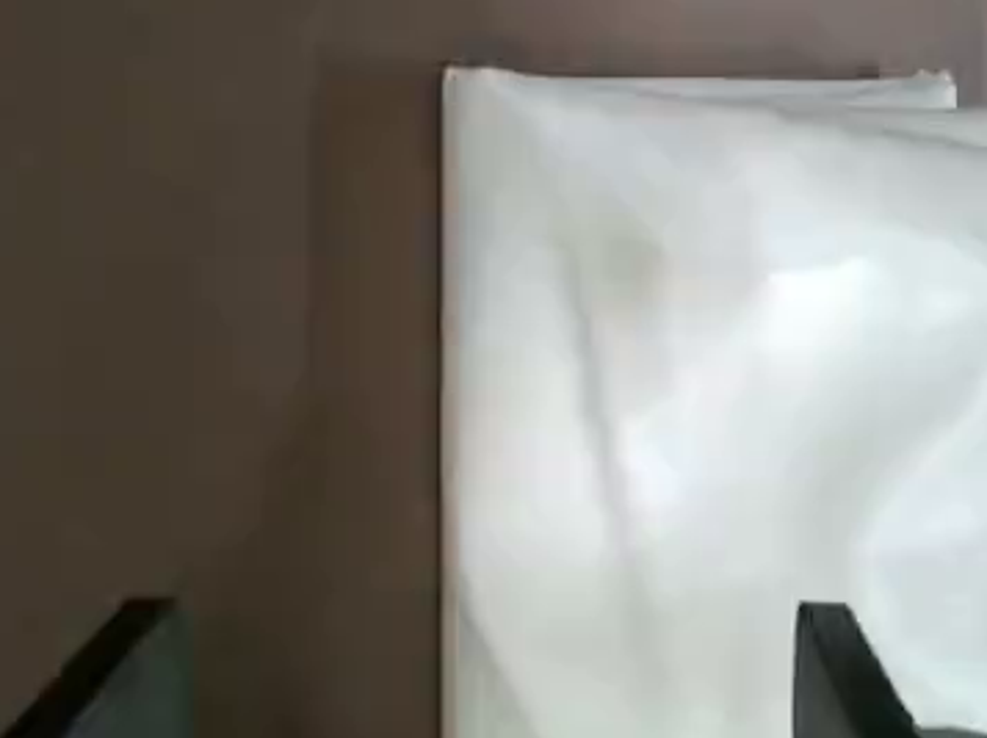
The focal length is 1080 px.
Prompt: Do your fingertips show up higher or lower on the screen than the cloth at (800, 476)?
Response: lower

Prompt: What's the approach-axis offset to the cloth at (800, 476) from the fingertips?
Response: 6.4 centimetres

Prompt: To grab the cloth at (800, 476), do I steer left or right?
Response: right

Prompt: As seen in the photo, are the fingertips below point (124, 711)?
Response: no

